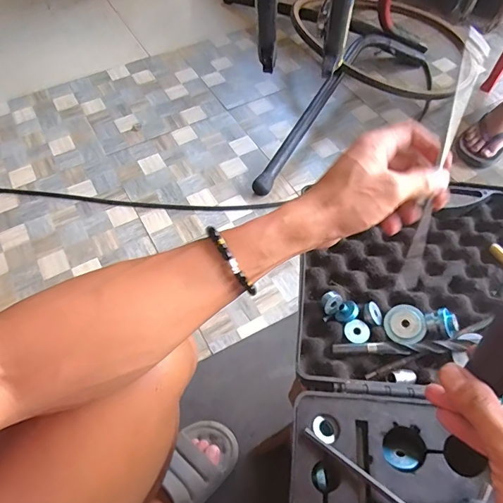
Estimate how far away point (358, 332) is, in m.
0.42
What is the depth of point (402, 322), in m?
0.42
